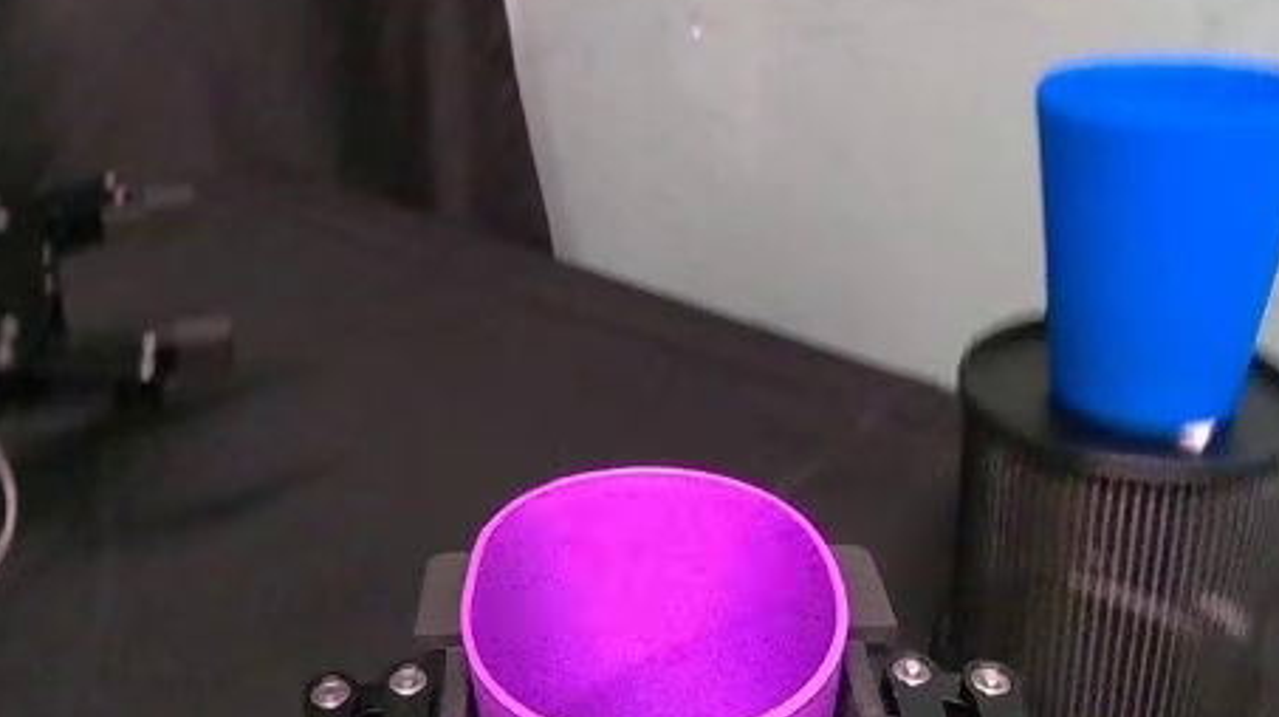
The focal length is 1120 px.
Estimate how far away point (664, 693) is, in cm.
17.2
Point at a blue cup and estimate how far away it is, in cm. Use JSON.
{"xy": [1175, 159], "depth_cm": 24.1}
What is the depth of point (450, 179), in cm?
102.8
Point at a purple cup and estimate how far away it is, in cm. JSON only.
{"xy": [656, 611], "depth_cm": 16.9}
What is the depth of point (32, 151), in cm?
80.0
